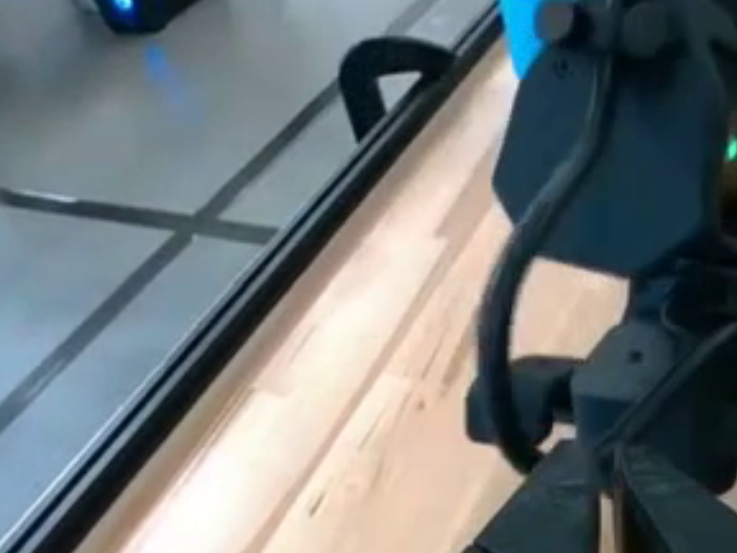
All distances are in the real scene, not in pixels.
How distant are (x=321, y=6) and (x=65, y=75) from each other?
100.0 centimetres

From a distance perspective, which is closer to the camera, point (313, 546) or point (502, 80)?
point (313, 546)

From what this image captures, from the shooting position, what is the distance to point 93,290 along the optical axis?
89.57 inches

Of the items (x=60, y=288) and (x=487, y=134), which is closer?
(x=487, y=134)

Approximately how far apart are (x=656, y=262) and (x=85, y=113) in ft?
10.422

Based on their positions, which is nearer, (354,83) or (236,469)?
(236,469)

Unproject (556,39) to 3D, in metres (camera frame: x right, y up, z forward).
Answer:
(0.049, 0.061, 0.215)

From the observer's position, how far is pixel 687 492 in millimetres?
81

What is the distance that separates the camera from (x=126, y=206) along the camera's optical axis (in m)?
2.578

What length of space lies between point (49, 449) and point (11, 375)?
31.5 cm

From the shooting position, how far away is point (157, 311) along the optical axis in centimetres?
212.5

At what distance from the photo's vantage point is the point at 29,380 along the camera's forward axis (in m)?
2.060

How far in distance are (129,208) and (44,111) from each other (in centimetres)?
93.0

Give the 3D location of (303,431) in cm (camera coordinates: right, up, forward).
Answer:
(-3.3, -8.2, 44.6)

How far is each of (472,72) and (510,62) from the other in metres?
0.034

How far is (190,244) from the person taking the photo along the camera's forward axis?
2.324 metres

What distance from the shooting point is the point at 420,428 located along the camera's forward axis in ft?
1.388

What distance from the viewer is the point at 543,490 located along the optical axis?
0.085 m

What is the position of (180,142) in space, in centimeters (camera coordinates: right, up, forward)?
(-56.8, 41.4, 280.4)

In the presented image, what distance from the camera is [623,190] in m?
0.208

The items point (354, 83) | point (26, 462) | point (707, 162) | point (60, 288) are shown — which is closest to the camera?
point (707, 162)

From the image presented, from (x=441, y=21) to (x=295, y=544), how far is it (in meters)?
2.823

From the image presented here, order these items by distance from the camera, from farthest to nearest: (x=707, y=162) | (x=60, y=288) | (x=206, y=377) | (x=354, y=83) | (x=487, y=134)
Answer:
(x=60, y=288) → (x=354, y=83) → (x=487, y=134) → (x=206, y=377) → (x=707, y=162)
